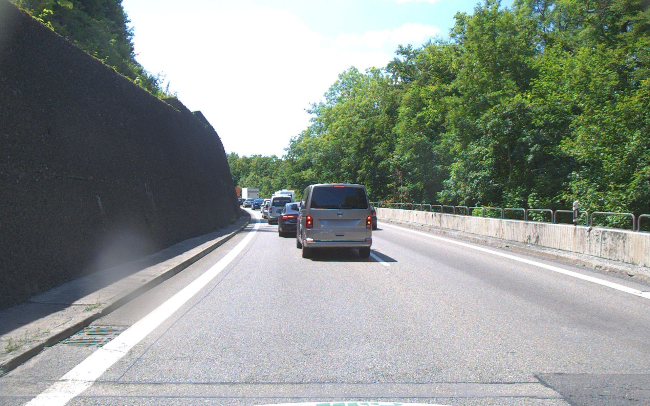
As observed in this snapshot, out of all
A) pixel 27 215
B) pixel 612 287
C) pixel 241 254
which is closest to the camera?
pixel 27 215

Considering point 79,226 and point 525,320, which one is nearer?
point 525,320

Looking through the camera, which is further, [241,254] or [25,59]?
[241,254]

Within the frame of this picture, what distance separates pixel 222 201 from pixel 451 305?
79.1 feet

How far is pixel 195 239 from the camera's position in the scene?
18468 mm

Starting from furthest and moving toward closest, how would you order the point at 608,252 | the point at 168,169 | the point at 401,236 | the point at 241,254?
1. the point at 401,236
2. the point at 168,169
3. the point at 241,254
4. the point at 608,252

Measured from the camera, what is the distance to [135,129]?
15.5m

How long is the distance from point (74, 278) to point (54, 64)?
14.4 ft

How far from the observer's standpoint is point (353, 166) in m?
79.0

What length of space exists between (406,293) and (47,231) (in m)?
5.80

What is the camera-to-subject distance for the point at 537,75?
30.8m

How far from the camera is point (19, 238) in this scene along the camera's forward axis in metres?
7.51

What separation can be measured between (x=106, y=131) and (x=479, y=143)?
30113 millimetres

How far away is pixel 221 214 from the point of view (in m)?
28.7

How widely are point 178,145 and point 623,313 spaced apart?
17026mm

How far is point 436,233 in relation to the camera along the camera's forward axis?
2524 centimetres

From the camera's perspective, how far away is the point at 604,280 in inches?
427

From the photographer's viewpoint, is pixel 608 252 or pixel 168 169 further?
pixel 168 169

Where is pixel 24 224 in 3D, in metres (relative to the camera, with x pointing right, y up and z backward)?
(-4.37, -0.33, -7.82)

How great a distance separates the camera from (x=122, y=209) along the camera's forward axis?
40.3ft

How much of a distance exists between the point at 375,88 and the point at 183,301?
55.6 m

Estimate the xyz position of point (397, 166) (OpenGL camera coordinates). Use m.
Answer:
(7.51, 3.59, -61.30)

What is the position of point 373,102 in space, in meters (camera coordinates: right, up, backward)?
(4.93, 10.72, -62.90)
